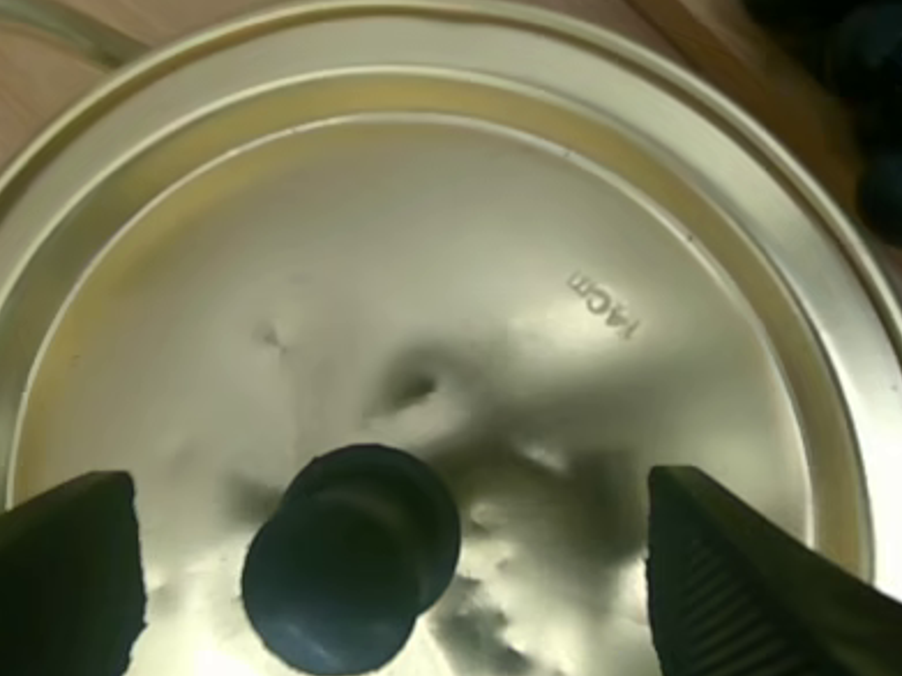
Operator: At a 2 inches opening, is the knob narrow enough for the gripper fingers? Yes or no?
Robot: Yes.
Operator: To drag the knob across to the lid, does it go up or down in the image?
Robot: Up.
